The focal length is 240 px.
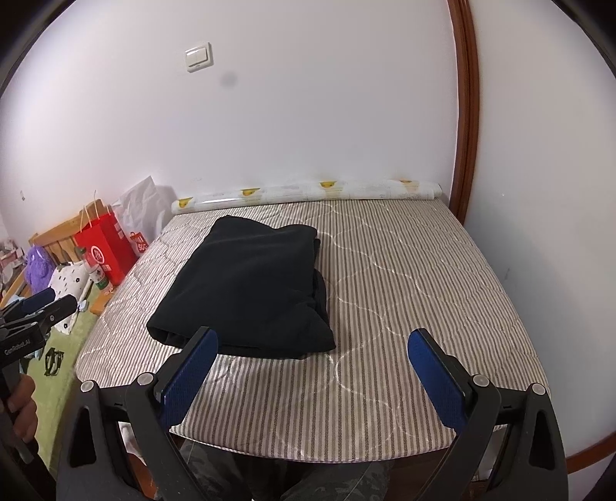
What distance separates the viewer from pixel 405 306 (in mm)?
378

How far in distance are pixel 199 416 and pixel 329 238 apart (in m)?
0.44

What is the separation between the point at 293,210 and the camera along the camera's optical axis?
671mm

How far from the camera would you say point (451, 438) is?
0.659ft

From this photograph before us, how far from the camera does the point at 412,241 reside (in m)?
0.52

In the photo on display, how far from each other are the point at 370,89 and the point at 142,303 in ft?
2.66

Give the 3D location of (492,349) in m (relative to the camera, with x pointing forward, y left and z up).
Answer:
(0.282, -0.284, -0.135)

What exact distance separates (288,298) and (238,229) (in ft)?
0.87

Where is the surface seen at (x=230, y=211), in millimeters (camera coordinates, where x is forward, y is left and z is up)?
(706, 260, 165)

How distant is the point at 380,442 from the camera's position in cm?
21.9

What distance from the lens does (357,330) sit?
0.35 m

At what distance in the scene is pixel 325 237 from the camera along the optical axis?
551 mm

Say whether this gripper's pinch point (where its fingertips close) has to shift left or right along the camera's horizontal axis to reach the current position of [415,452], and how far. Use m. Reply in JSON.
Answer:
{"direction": "right", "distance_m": 0.122}

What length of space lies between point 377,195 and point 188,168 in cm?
64.3

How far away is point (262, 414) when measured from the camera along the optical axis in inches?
10.26

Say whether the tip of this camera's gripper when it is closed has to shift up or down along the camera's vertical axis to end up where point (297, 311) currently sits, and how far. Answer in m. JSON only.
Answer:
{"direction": "down", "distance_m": 0.029}

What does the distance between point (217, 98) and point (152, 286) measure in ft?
1.88

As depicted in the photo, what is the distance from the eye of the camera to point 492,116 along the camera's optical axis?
1.396 ft

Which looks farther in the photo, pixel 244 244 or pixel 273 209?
pixel 273 209

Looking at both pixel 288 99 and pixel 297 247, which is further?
pixel 288 99

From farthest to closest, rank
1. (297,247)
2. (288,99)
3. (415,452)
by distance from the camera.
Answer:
(288,99), (297,247), (415,452)

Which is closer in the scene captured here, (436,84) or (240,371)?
(240,371)

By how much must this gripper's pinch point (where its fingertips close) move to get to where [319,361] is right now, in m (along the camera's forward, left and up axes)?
(0.188, -0.008, -0.100)

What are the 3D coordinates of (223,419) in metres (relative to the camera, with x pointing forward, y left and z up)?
(0.254, 0.121, -0.207)

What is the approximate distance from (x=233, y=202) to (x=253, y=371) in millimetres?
558

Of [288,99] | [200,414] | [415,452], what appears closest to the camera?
[415,452]

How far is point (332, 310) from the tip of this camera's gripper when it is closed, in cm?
26.4
